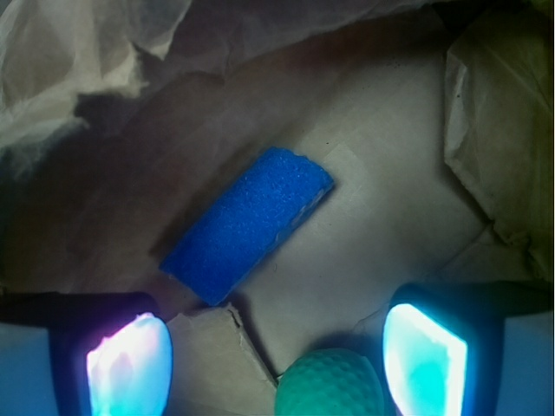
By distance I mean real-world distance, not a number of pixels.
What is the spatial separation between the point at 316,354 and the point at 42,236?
0.097 metres

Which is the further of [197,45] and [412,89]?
[412,89]

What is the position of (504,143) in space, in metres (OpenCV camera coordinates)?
(0.089, -0.026, 0.099)

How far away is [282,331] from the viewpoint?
0.123m

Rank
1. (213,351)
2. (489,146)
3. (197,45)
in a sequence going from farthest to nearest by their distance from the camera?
(213,351) > (489,146) > (197,45)

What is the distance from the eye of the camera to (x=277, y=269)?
124mm

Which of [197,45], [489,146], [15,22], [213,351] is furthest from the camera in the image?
[213,351]

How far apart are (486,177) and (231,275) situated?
0.332 feet

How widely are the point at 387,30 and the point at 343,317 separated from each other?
118 mm

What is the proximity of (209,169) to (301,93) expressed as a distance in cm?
5.0

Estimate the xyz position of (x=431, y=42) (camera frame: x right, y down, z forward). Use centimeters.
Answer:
(6.7, -6.8, 10.8)

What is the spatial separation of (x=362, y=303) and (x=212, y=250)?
6.4 centimetres

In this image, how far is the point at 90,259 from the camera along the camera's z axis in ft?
0.351

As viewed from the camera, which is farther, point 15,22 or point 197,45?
point 197,45

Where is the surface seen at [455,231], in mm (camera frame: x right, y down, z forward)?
(73, 8, 106)

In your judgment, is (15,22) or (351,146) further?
(351,146)

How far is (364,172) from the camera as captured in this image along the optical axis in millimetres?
115

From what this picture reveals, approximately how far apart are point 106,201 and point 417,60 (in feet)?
0.428

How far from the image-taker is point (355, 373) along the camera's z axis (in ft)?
0.290

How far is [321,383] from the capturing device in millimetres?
87

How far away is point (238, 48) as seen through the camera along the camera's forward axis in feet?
0.271

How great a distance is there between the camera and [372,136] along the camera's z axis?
11.5cm

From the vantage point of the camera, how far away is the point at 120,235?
114 millimetres
